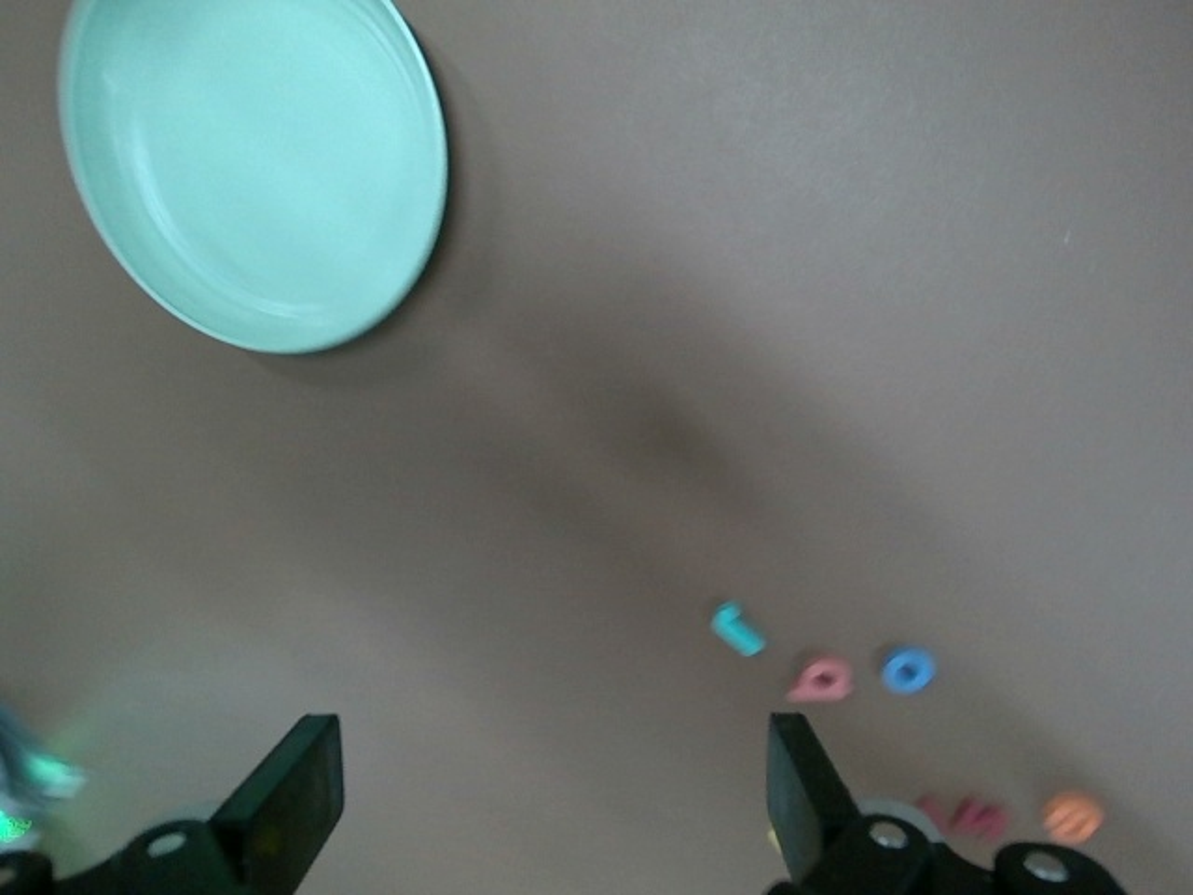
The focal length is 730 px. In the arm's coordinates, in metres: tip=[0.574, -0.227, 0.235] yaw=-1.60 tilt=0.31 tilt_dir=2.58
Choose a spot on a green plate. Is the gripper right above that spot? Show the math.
Green plate: at (254, 168)
Going straight down, the gripper lands at: (654, 417)
Error right in the picture ≈ -0.209 m
Error up in the picture ≈ 0.127 m
Picture right, in the arm's axes = (cos(yaw), sin(yaw)) = (cos(-1.60), sin(-1.60)) = (-0.029, -1.000)
Picture up, in the arm's axes = (-sin(yaw), cos(yaw)) = (1.000, -0.029)
Move = error right × picture right + error up × picture up = -0.209 × (-0.029, -1.000) + 0.127 × (1.000, -0.029) = (0.133, 0.205) m
New position = tip + move = (0.574, -0.227) + (0.133, 0.205) = (0.707, -0.022) m
Length of the move = √(0.133² + 0.205²) = 0.244 m
Lined up (within 0.02 m)? 0.244 ≥ 0.02, so no
